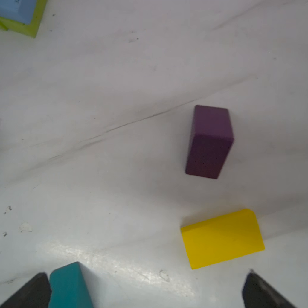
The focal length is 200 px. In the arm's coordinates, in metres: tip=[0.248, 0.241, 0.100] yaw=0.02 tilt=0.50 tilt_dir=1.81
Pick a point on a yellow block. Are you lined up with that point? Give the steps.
Yellow block: pixel (223, 238)
Where the gripper would land: (155, 231)
Gap right in the picture ≈ 0.056 m
Gap up in the picture ≈ 0.000 m
Picture right, in the arm's axes = (cos(yaw), sin(yaw)) = (cos(0.02), sin(0.02)) = (1.000, 0.020)
Picture up, in the arm's axes = (-sin(yaw), cos(yaw)) = (-0.020, 1.000)
Move = gap right × picture right + gap up × picture up = 0.056 × (1.000, 0.020) + 0.000 × (-0.020, 1.000) = (0.056, 0.001) m
Goal = tip + move = (0.248, 0.241) + (0.056, 0.001) = (0.304, 0.242) m
Length of the move = √(0.056² + 0.001²) = 0.056 m
Lined up (within 0.02 m)? 0.056 ≥ 0.02, so no
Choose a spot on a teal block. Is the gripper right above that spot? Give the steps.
Teal block: pixel (70, 298)
Where the gripper would land: (155, 231)
Gap right in the picture ≈ -0.070 m
Gap up in the picture ≈ -0.049 m
Picture right, in the arm's axes = (cos(yaw), sin(yaw)) = (cos(0.02), sin(0.02)) = (1.000, 0.020)
Picture up, in the arm's axes = (-sin(yaw), cos(yaw)) = (-0.020, 1.000)
Move = gap right × picture right + gap up × picture up = -0.070 × (1.000, 0.020) + (-0.049) × (-0.020, 1.000) = (-0.069, -0.050) m
Goal = tip + move = (0.248, 0.241) + (-0.069, -0.050) = (0.179, 0.191) m
Length of the move = √((-0.069)² + (-0.050)²) = 0.085 m
Lined up (within 0.02 m)? 0.085 ≥ 0.02, so no
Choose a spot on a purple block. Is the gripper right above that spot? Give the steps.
Purple block: pixel (209, 141)
Where the gripper would land: (155, 231)
Gap right in the picture ≈ 0.043 m
Gap up in the picture ≈ 0.071 m
Picture right, in the arm's axes = (cos(yaw), sin(yaw)) = (cos(0.02), sin(0.02)) = (1.000, 0.020)
Picture up, in the arm's axes = (-sin(yaw), cos(yaw)) = (-0.020, 1.000)
Move = gap right × picture right + gap up × picture up = 0.043 × (1.000, 0.020) + 0.071 × (-0.020, 1.000) = (0.042, 0.072) m
Goal = tip + move = (0.248, 0.241) + (0.042, 0.072) = (0.290, 0.313) m
Length of the move = √(0.042² + 0.072²) = 0.083 m
Lined up (within 0.02 m)? 0.083 ≥ 0.02, so no
